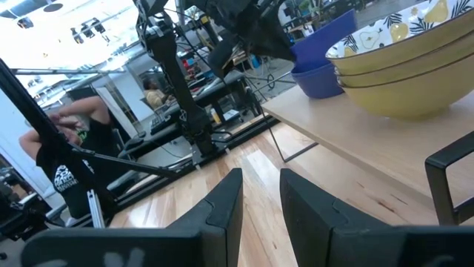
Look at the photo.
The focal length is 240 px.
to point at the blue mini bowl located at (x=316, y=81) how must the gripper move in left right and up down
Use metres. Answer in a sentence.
Move 0.103 meters to the right and 0.006 meters up to align with the blue mini bowl located at (x=316, y=81).
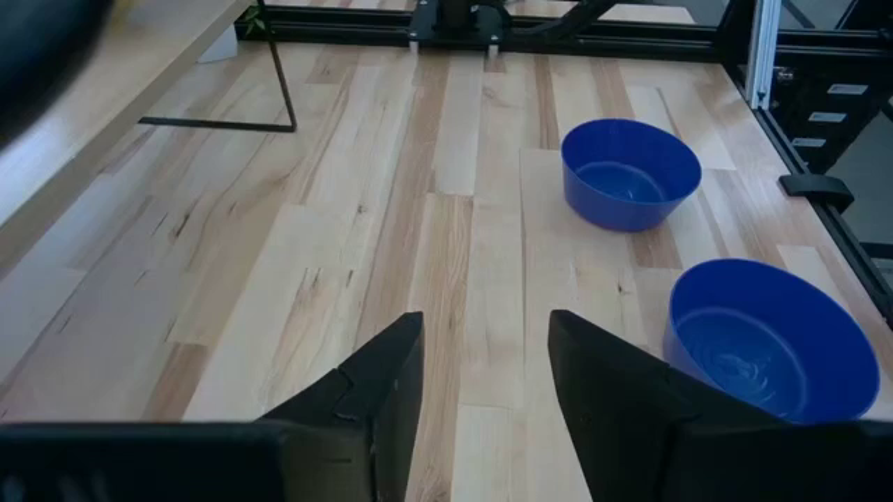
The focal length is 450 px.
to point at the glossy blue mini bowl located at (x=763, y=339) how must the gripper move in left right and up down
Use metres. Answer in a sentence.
Move 0.222 meters to the right and 0.116 meters down to align with the glossy blue mini bowl located at (x=763, y=339).
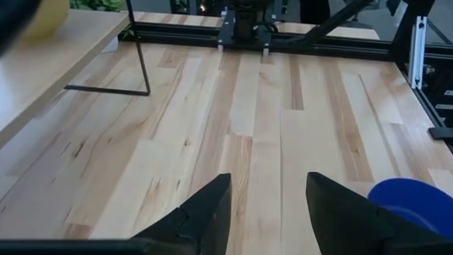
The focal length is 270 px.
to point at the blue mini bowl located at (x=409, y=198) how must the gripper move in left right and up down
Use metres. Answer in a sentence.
Move 0.198 meters to the right and 0.133 meters down to align with the blue mini bowl.
